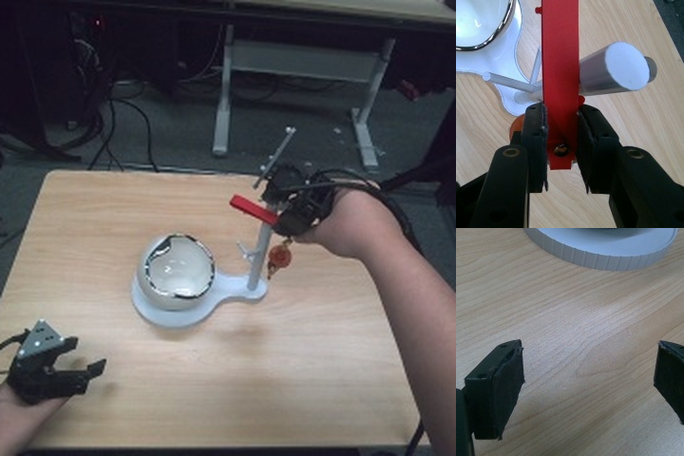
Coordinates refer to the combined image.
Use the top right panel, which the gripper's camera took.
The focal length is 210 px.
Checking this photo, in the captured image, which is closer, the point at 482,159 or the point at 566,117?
the point at 566,117

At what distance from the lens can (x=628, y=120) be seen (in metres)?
0.399

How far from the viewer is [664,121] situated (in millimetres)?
430

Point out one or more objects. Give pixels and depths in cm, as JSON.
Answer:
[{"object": "flat red strip", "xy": [560, 71], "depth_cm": 9.1}]

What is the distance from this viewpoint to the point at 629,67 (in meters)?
0.107

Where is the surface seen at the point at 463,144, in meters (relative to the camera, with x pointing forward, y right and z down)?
(0.289, -0.159, 0.046)

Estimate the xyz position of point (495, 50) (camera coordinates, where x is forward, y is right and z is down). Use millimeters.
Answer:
(290, -109, -93)

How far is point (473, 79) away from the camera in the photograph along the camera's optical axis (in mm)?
293

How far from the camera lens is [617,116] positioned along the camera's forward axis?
390 millimetres

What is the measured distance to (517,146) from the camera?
7.3cm

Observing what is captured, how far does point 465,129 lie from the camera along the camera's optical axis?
0.291m

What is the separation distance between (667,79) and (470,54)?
1.189 feet

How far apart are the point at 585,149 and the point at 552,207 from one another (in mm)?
296

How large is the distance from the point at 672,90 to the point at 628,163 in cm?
41.2

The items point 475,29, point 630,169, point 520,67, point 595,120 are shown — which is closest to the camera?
point 630,169

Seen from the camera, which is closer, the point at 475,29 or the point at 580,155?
the point at 580,155

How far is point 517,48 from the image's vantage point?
1.044 feet

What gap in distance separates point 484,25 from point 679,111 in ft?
1.303
